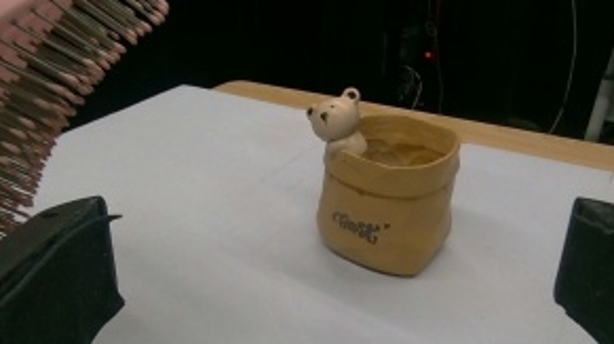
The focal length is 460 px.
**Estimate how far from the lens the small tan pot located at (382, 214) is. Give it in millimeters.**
Roughly 255 millimeters from the viewpoint.

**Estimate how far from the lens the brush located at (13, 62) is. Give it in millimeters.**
Roughly 114 millimeters from the viewpoint.

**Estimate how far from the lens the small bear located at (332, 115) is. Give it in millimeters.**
Roughly 250 millimeters from the viewpoint.

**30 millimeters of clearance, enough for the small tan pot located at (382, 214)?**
nope

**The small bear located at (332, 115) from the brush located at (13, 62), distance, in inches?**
6.4 inches

